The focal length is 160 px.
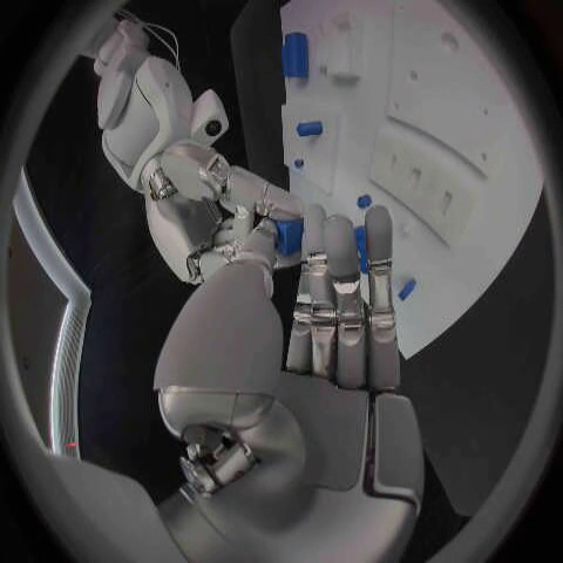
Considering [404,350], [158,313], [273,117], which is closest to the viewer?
[404,350]

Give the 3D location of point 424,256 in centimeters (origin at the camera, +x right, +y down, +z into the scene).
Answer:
(15.3, -2.3, 13.6)

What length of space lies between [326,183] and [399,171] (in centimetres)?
11.5

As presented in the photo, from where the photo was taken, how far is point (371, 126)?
12.8 cm

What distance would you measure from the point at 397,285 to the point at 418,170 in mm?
119

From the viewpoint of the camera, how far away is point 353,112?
0.136m

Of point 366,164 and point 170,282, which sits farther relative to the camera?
point 170,282

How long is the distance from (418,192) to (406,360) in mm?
201

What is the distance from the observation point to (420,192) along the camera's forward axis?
0.111 m

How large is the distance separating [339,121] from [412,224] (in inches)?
5.22

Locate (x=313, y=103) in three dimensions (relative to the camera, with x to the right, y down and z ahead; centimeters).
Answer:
(4.1, -20.1, 17.0)

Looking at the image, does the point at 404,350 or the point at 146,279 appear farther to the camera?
the point at 146,279

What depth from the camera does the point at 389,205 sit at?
154 mm

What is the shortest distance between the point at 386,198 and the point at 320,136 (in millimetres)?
114

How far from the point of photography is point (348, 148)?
6.57 inches

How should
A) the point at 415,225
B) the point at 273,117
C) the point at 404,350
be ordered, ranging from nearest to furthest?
the point at 415,225, the point at 404,350, the point at 273,117

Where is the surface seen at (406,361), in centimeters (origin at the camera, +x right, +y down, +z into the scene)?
(19.5, 10.2, 20.2)

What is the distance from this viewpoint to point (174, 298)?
759mm

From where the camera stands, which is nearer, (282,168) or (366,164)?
(366,164)

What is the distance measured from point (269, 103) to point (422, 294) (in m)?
0.399

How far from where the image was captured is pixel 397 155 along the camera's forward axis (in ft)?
0.384

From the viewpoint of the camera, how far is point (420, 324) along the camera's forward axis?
0.163 m

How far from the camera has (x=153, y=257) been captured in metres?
0.952
